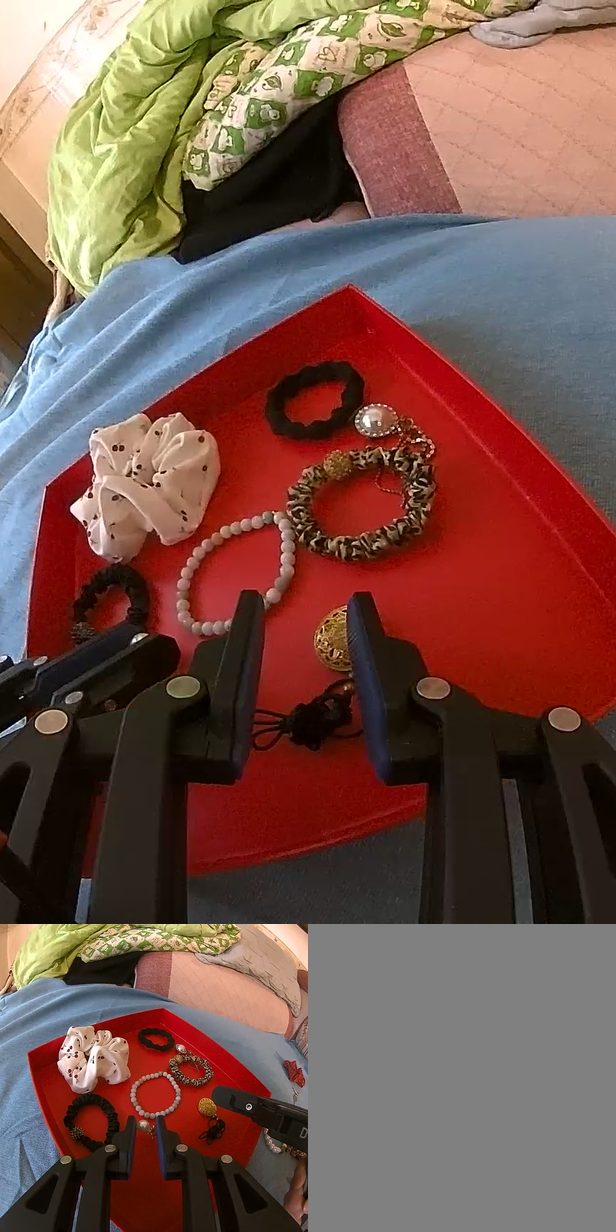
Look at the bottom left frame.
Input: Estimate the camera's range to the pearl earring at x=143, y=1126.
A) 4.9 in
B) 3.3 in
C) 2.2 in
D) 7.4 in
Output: A) 4.9 in
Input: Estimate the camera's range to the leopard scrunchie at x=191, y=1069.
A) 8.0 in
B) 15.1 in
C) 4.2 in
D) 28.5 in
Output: A) 8.0 in
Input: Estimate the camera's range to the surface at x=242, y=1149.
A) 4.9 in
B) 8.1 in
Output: A) 4.9 in
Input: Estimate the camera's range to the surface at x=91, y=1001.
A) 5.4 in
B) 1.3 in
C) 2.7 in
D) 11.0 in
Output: D) 11.0 in
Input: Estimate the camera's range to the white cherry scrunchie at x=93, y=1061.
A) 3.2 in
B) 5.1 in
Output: B) 5.1 in
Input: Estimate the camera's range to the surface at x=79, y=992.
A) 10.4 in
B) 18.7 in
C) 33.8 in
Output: A) 10.4 in
